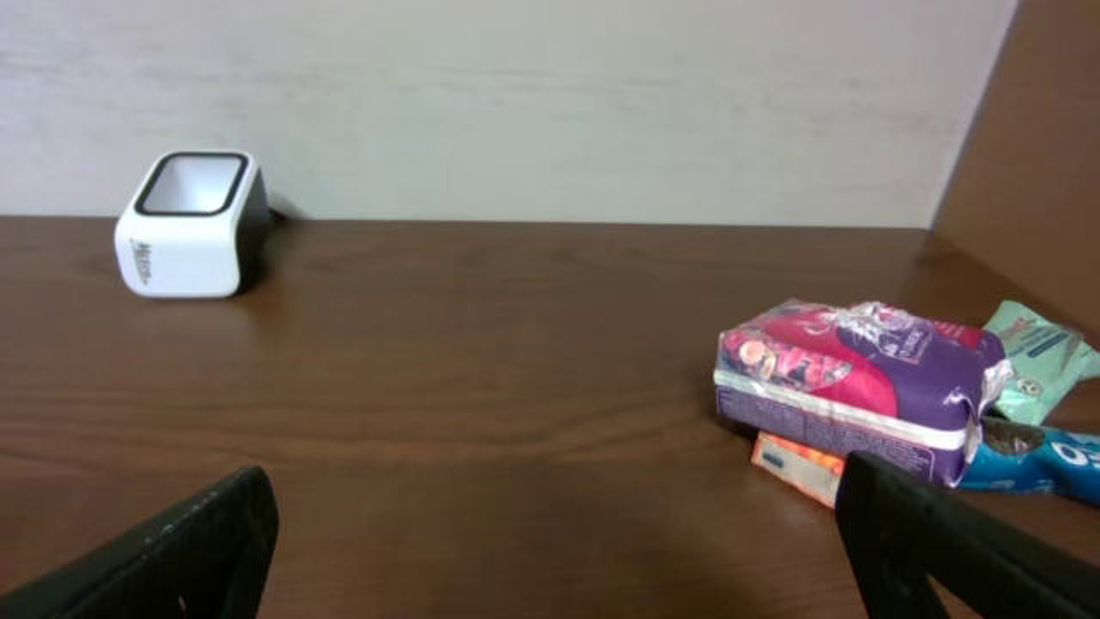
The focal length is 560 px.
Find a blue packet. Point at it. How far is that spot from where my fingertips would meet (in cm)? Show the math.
Where the fingertips would meet: pixel (543, 512), depth ~ 9.5 cm
Blue packet: pixel (1033, 458), depth ~ 29.8 cm
Forward = object depth - fingertip depth = 29.8 - 9.5 = 20.3 cm
Right of the fingertips ~ 26.4 cm
Down from the fingertips ~ 4.7 cm
Total distance = sqrt(forward**2 + right**2 + down**2) = sqrt(20.3**2 + 26.4**2 + 4.7**2) = 33.6 cm
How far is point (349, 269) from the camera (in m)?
0.503
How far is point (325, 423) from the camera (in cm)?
33.7
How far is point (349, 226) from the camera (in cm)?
57.8
